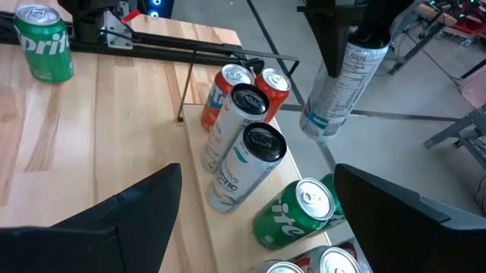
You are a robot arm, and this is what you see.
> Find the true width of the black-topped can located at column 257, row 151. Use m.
0.053
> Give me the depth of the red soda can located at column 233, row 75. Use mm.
387
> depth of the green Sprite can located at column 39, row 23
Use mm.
371
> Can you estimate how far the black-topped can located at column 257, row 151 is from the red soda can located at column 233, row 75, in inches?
6.6
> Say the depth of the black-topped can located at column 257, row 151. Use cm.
26.6
